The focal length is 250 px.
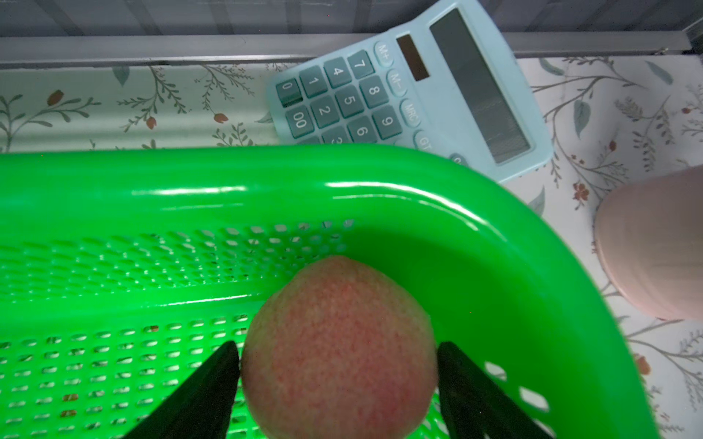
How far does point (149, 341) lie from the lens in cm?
13.0

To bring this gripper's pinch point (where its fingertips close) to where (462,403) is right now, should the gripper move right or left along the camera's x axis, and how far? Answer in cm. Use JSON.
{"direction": "right", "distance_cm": 3.8}

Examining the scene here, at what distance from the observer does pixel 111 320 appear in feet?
0.42

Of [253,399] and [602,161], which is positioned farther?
[602,161]

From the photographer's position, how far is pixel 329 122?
0.513ft

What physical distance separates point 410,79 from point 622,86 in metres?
0.20

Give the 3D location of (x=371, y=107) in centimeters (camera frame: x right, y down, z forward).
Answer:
(1.9, -6.4, 15.6)

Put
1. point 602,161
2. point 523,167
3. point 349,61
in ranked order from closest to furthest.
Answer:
point 523,167 → point 349,61 → point 602,161

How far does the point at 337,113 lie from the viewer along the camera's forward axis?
0.515 feet

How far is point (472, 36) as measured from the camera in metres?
0.15

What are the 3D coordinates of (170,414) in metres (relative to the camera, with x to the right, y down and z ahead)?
(-0.043, 0.047, 0.062)

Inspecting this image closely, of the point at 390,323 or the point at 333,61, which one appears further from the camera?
the point at 333,61

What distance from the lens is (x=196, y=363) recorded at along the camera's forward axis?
5.11 inches

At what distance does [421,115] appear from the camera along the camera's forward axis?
155 mm

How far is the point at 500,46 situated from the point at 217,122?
0.18 meters

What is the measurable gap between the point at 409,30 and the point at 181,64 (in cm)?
16.2

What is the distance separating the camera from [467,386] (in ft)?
0.24

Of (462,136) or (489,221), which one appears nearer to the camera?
(489,221)

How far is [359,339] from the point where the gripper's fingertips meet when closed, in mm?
25

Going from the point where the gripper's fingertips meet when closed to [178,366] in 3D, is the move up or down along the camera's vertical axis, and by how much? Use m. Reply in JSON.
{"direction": "down", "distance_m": 0.023}

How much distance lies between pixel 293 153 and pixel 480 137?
5.30 inches

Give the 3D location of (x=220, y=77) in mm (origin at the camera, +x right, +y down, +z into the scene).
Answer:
(-85, -92, 174)

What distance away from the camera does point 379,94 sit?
157 mm

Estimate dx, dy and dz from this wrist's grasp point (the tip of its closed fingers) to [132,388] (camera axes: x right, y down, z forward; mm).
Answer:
(-107, 32, 30)

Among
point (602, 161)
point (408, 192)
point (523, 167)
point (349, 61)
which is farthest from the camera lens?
point (602, 161)

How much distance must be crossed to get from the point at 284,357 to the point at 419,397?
4.2 cm

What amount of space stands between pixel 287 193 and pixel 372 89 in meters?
0.12
